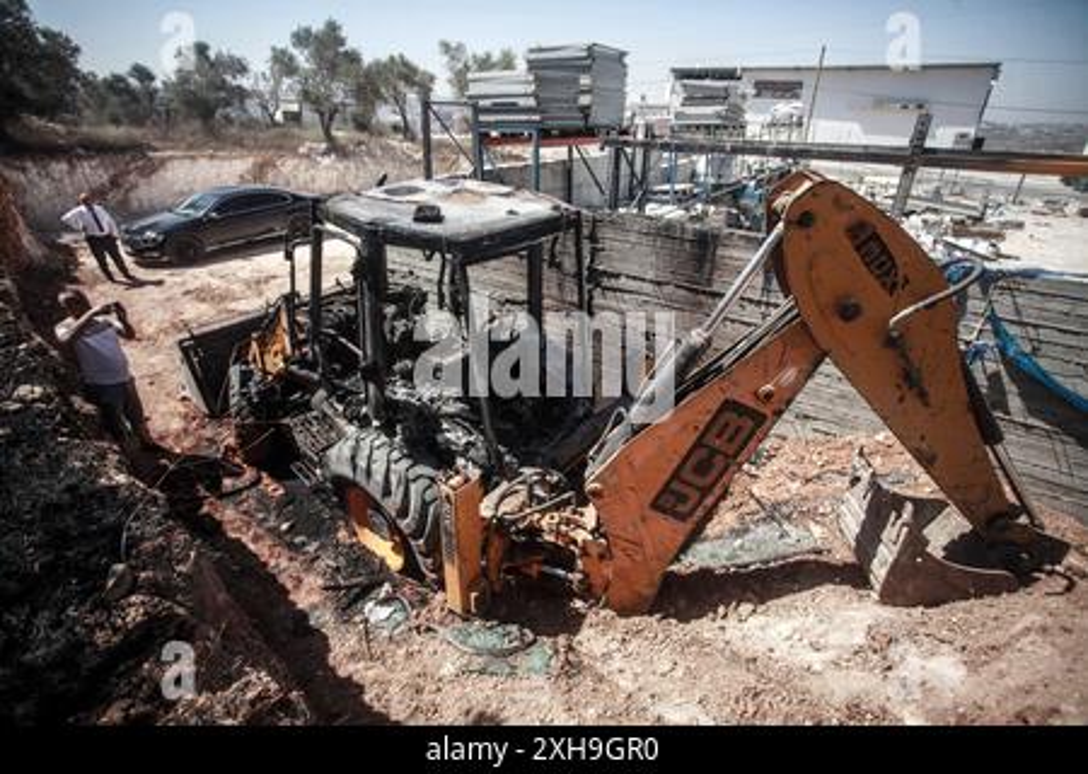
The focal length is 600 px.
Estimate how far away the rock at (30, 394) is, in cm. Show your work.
Opposite edges: (13, 391), (43, 395)
Actual size ≈ 22.1 cm
Apparent size = √((43 - 13)² + (395 - 391)²) = 30 px
Distance = focal length × actual size / apparent size = 600 × 22.1 / 30 = 442.0 cm
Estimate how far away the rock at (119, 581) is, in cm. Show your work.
Opposite edges: (118, 563), (118, 600)
Actual size ≈ 17.8 cm
Apparent size = 600 - 563 = 37 px
Distance = focal length × actual size / apparent size = 600 × 17.8 / 37 = 288.6 cm
